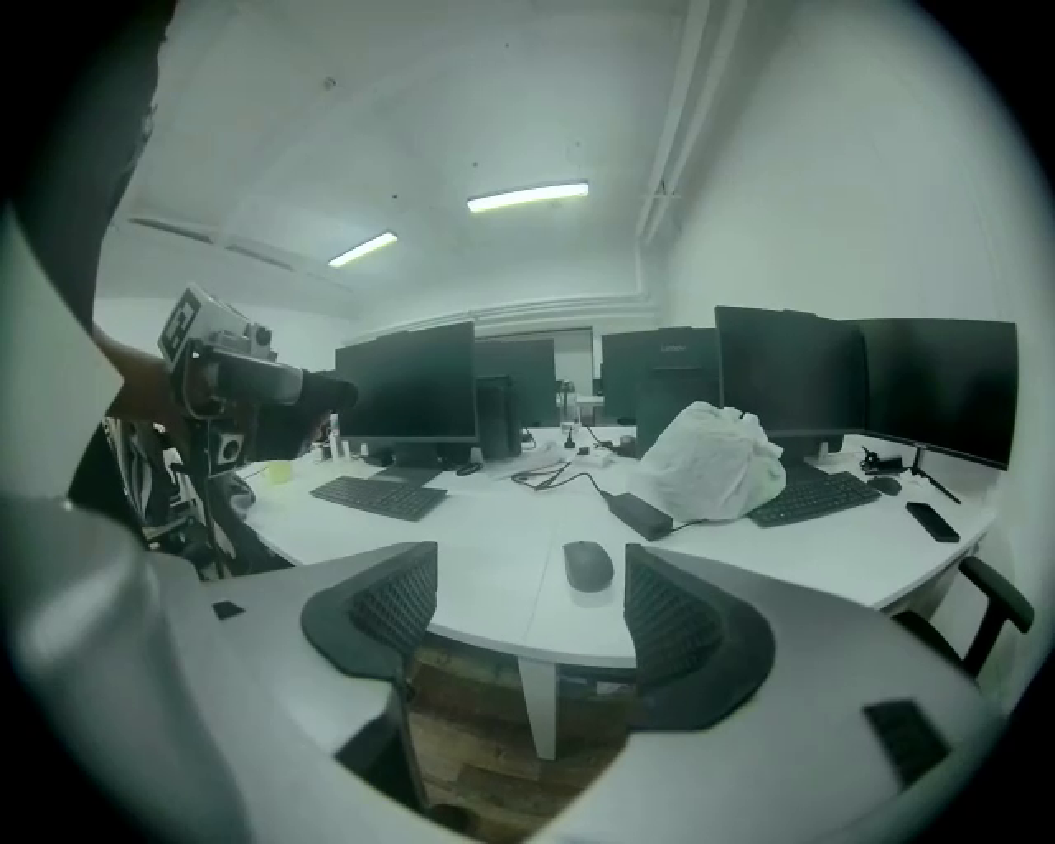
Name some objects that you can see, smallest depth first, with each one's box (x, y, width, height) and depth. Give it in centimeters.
- black computer mouse: [564, 541, 51, 52]; 29.8 cm
- white plastic bag: [628, 402, 158, 119]; 36.1 cm
- black power adapter: [605, 493, 68, 48]; 37.6 cm
- black keyboard: [310, 476, 137, 45]; 52.5 cm
- black computer monitor: [336, 321, 142, 124]; 66.7 cm
- black computer tower: [476, 376, 45, 84]; 78.6 cm
- black computer monitor: [602, 328, 117, 92]; 86.9 cm
- black computer monitor: [475, 338, 84, 89]; 94.1 cm

